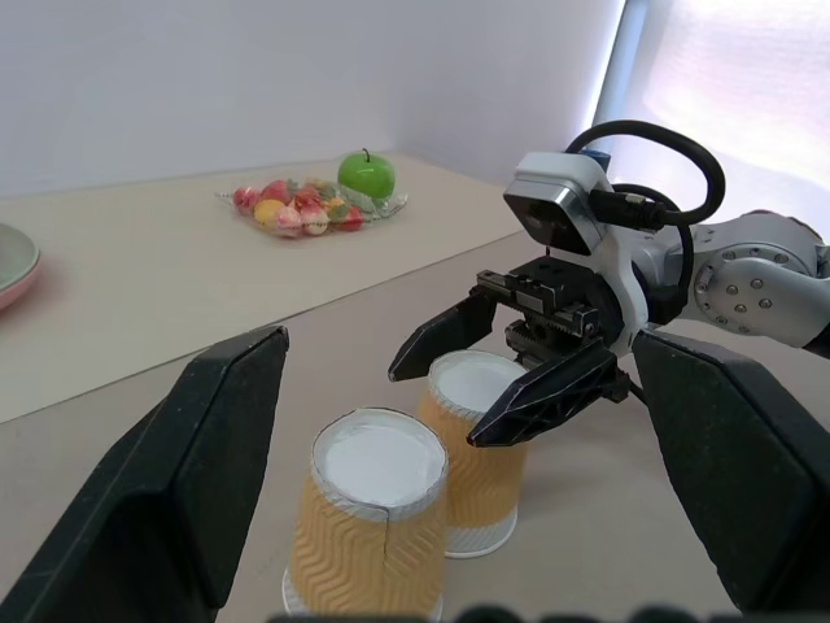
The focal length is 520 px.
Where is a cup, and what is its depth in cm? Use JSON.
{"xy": [370, 537], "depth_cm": 18.3}
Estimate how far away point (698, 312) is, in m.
0.31
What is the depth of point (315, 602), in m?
0.20
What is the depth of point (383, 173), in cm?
67.1
